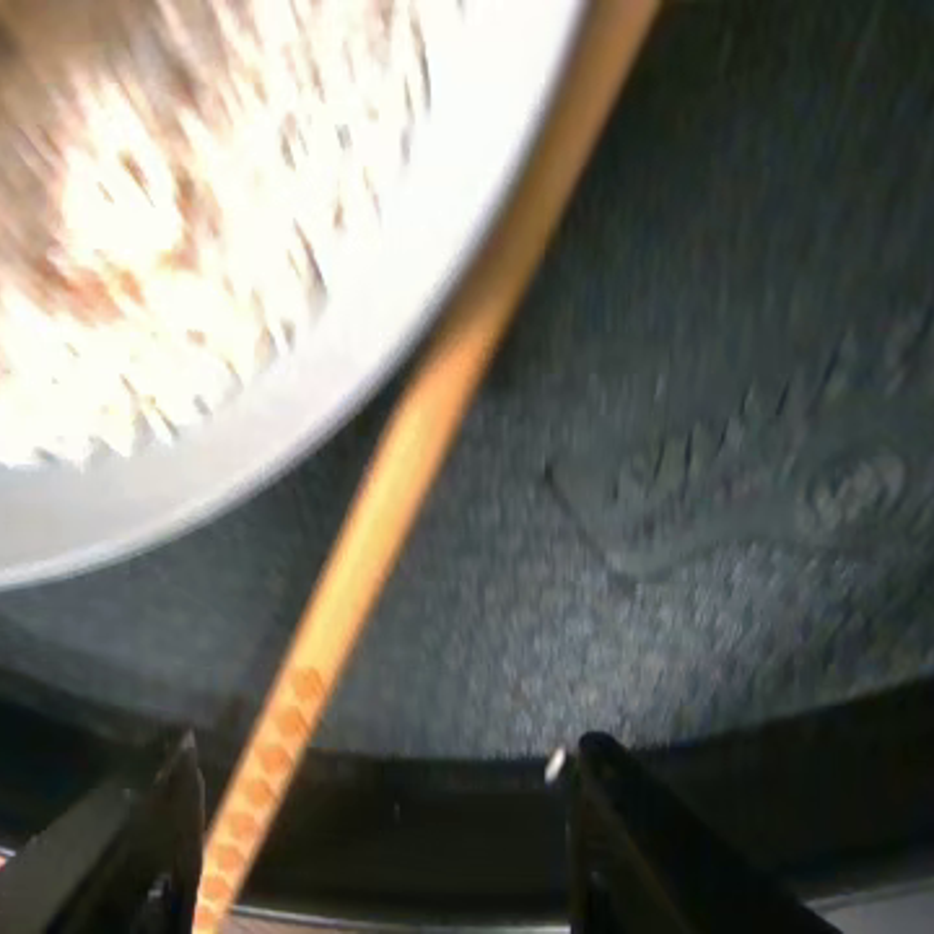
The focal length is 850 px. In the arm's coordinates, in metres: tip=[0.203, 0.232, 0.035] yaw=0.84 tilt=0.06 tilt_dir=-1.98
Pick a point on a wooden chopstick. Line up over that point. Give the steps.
Wooden chopstick: pixel (421, 429)
Where the gripper would land: (387, 568)
Gap right in the image ≈ 0.005 m
Gap up in the image ≈ 0.029 m
Image right, in the arm's axes = (cos(yaw), sin(yaw)) = (cos(0.84), sin(0.84)) = (0.667, 0.745)
Image up, in the arm's axes = (-sin(yaw), cos(yaw)) = (-0.745, 0.667)
Move = gap right × image right + gap up × image up = 0.005 × (0.667, 0.745) + 0.029 × (-0.745, 0.667) = (-0.018, 0.023) m
Target = tip + move = (0.203, 0.232) + (-0.018, 0.023) = (0.185, 0.255) m
Length of the move = √((-0.018)² + 0.023²) = 0.029 m
Lined up already (within 0.02 m)? 0.029 ≥ 0.02, so no
